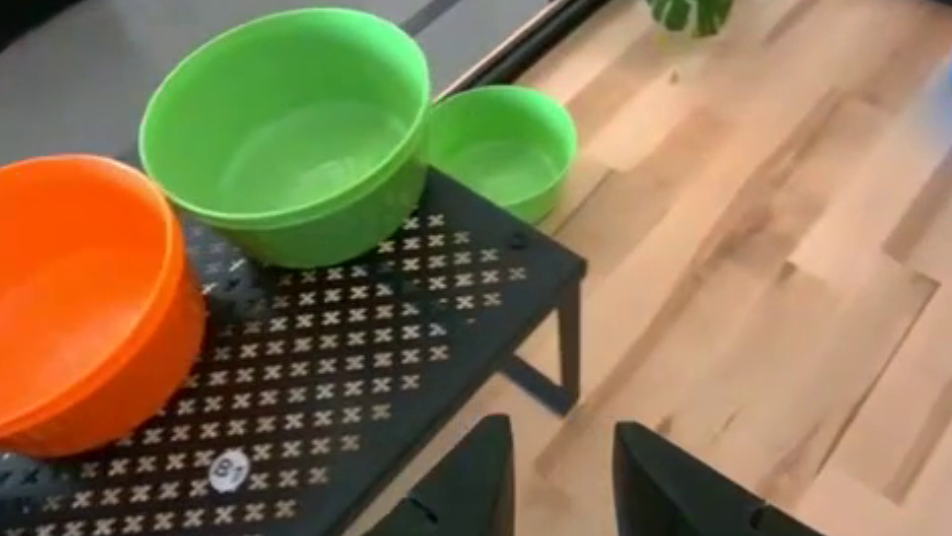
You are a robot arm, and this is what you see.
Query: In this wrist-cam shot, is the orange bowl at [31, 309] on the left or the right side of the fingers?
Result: left
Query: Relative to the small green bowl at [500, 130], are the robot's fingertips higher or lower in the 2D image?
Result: lower
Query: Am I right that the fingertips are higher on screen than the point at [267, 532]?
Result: yes
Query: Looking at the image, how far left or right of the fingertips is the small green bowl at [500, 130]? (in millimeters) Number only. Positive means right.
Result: -19
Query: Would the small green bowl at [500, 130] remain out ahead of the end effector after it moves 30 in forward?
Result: no
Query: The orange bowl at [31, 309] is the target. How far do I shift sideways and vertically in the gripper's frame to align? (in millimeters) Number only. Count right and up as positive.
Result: (-211, -28)
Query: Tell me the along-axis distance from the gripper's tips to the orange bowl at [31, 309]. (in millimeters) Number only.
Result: 162
